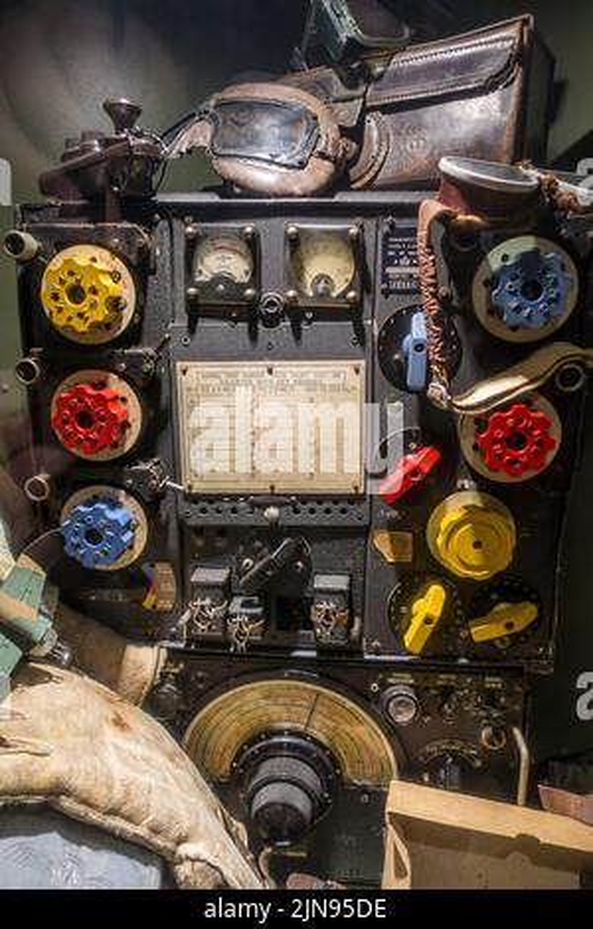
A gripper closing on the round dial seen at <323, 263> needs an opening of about 53 mm.
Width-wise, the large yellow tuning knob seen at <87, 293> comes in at 77 mm.
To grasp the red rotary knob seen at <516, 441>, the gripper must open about 55 mm.
